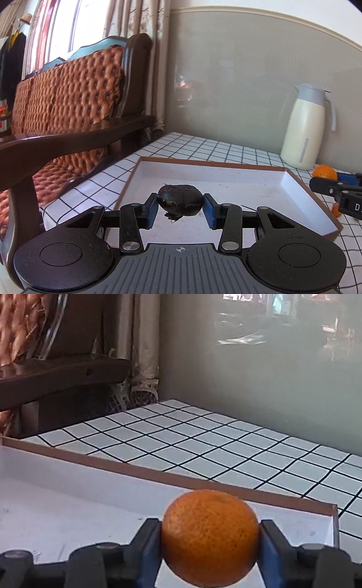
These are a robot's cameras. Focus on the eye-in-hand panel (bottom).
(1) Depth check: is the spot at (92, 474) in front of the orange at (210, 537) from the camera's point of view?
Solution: no
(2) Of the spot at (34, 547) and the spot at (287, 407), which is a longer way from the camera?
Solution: the spot at (287, 407)
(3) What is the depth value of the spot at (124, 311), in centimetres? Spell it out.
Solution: seventy-four centimetres
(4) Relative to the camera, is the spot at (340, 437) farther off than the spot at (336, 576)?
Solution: yes
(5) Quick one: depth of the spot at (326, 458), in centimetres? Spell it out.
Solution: fifty-three centimetres
